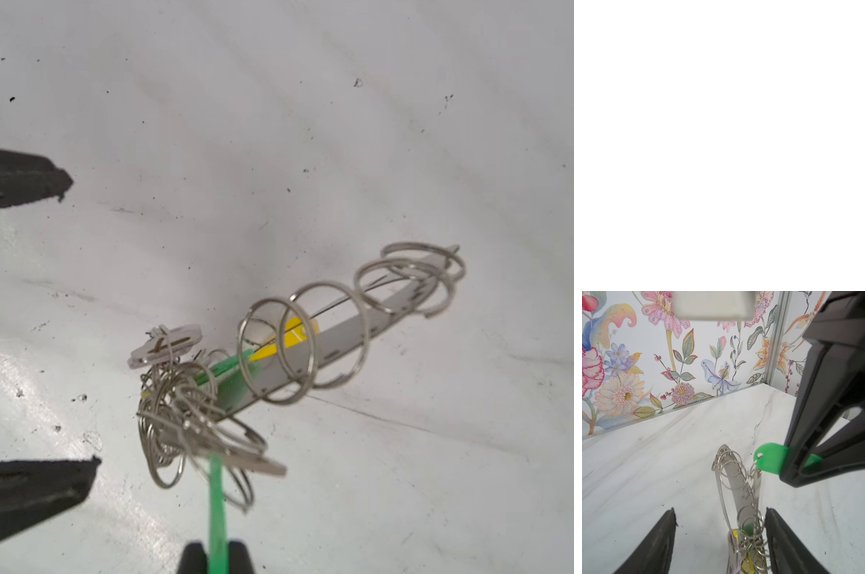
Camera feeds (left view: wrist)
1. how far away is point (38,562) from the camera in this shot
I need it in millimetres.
271 millimetres
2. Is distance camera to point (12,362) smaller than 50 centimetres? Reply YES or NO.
YES
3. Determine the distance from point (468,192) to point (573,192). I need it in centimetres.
6 centimetres
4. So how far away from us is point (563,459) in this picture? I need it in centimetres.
30 centimetres
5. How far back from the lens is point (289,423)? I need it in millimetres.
283 millimetres
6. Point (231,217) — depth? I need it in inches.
11 inches
